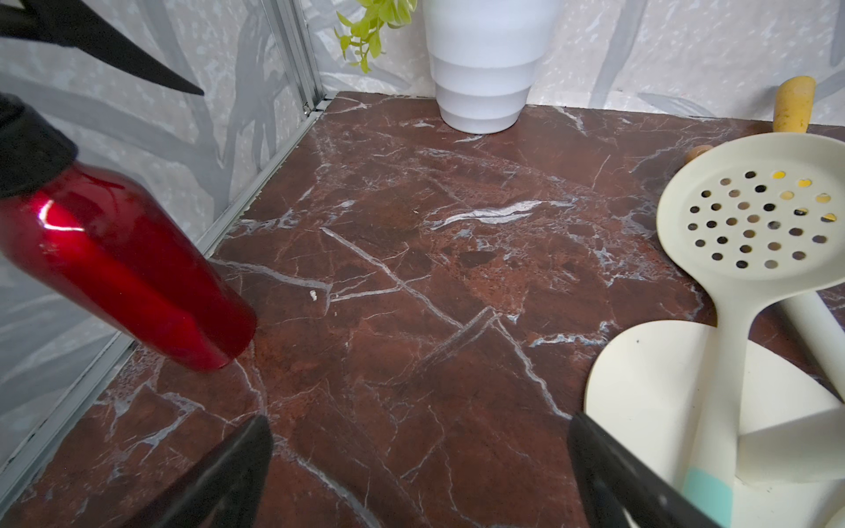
<question>Which way and how far, on each of its three axes, should the hand travel to reach the cream skimmer at pixel x=750, y=219 in cm?</question>
<answer>Right by 22.4 centimetres, up by 2.2 centimetres, forward by 13.0 centimetres</answer>
<question>Tell me the along-axis distance from the gripper's tips to the white pot at pixel x=480, y=67. Report lengths in cm.</question>
<answer>24.4 centimetres</answer>
<question>My hand camera: how far up or down to the white pot at pixel x=480, y=67 from my aim in cm?</question>
<answer>Up by 11.4 centimetres</answer>
<question>How do I get my jaws over to the red spray bottle at pixel x=123, y=265? Need all three directions. Report lengths in cm.</question>
<answer>Left by 12.1 centimetres, up by 3.3 centimetres, forward by 4.5 centimetres</answer>
<question>For alignment with the white pot at pixel x=480, y=67, is a left correction of the hand required? Answer yes or no.</question>
<answer>No</answer>
